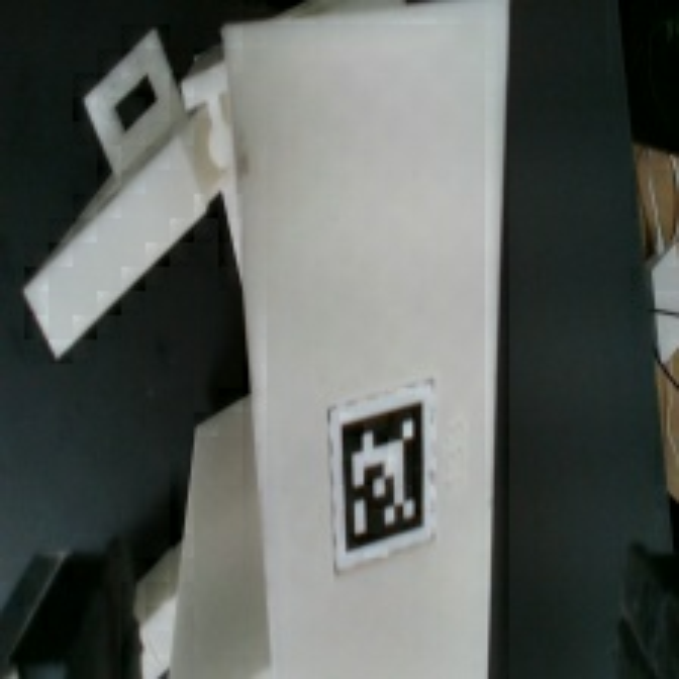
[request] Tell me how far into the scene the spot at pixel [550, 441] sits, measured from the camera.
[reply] 13 inches
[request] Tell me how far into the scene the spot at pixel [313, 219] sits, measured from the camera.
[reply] 3 inches
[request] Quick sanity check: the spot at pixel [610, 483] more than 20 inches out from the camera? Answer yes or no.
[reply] no
